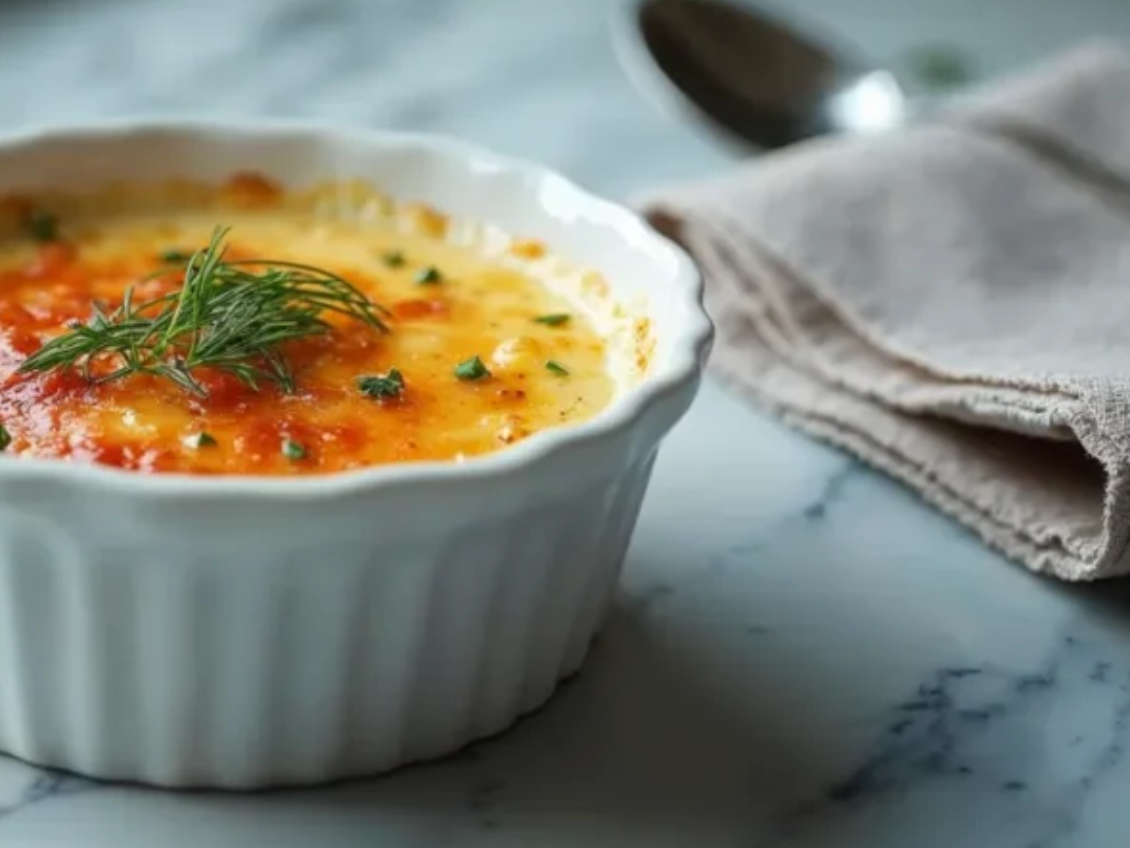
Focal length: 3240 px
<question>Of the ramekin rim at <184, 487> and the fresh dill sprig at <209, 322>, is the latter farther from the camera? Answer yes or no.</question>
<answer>Yes.</answer>
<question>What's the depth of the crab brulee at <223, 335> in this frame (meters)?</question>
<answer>I'd say 0.384 meters.</answer>
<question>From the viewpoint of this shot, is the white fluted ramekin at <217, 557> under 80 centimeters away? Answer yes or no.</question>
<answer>Yes.</answer>
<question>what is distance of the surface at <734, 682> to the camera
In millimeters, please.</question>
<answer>About 382 millimeters from the camera.</answer>
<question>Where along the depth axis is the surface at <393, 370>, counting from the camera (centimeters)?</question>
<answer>Approximately 38.8 centimeters.</answer>
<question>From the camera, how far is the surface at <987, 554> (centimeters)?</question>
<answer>Roughly 40.7 centimeters.</answer>
